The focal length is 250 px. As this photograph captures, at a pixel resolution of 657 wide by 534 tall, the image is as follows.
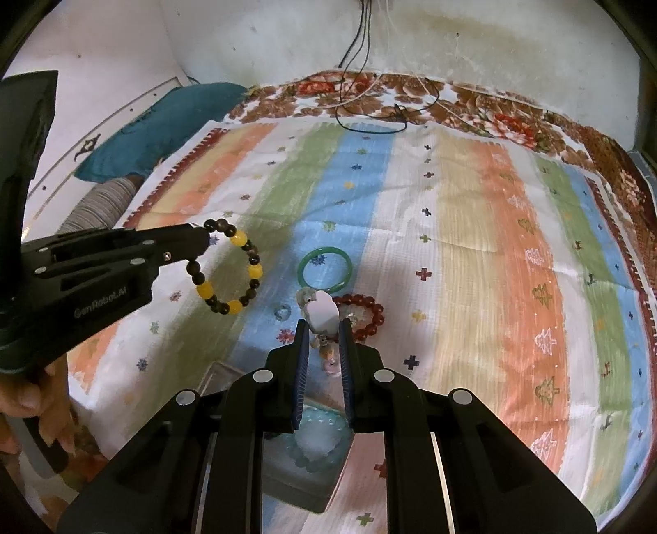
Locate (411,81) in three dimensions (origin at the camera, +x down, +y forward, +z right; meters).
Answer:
(-0.636, 0.650, 0.285)

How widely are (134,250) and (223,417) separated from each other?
8.6 cm

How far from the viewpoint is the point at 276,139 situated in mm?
587

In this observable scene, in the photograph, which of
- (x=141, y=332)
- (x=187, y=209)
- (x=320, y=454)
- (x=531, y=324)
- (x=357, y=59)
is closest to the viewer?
(x=320, y=454)

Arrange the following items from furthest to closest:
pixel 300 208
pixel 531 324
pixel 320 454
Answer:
pixel 300 208
pixel 531 324
pixel 320 454

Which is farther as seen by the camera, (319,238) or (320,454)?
(319,238)

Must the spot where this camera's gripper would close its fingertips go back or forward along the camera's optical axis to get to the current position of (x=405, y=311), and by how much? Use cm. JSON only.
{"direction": "forward", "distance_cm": 15.1}

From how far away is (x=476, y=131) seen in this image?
538mm

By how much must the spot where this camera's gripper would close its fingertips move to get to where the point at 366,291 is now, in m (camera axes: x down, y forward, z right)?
(-0.009, 0.175, 0.046)

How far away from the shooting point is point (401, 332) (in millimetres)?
267

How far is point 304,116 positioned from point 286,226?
478mm

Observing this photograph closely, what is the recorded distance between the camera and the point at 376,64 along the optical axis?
0.68m

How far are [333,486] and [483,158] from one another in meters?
0.64

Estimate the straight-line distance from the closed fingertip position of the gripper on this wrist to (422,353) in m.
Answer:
0.17

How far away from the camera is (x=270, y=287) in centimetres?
32.7

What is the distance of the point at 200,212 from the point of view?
0.45m

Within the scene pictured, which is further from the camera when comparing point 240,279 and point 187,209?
point 187,209

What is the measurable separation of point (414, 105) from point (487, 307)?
0.65m

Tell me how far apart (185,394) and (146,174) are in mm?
760

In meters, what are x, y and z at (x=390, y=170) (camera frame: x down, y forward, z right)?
(-0.188, 0.449, 0.120)

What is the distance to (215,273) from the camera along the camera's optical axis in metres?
0.35

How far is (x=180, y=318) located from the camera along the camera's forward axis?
0.998 feet

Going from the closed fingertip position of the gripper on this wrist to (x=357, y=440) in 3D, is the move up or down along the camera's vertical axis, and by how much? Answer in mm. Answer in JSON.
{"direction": "down", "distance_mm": 130}

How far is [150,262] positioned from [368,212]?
334 millimetres

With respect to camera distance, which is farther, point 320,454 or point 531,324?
point 531,324

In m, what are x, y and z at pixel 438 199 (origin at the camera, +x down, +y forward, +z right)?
(-0.116, 0.383, 0.185)

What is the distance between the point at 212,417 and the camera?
0.06m
